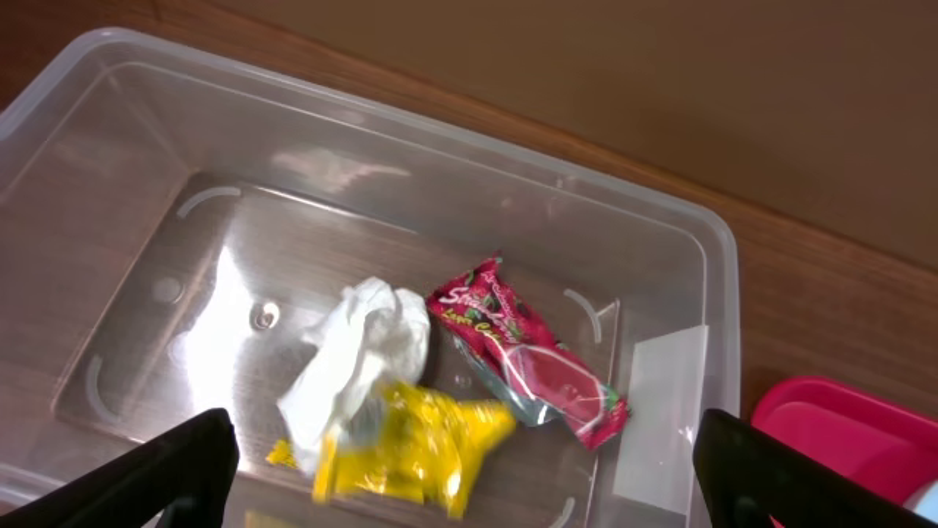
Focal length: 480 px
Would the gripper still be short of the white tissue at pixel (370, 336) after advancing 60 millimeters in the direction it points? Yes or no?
yes

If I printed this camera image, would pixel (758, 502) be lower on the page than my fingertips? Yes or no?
yes

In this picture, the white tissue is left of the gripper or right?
left

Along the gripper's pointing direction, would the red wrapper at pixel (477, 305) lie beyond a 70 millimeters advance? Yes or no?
yes

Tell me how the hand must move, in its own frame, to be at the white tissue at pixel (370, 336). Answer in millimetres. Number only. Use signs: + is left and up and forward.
49, -63, 125

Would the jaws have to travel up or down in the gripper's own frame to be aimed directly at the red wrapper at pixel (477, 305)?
down

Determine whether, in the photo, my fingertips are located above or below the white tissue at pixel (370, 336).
below

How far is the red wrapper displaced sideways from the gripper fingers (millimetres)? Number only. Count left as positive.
-4

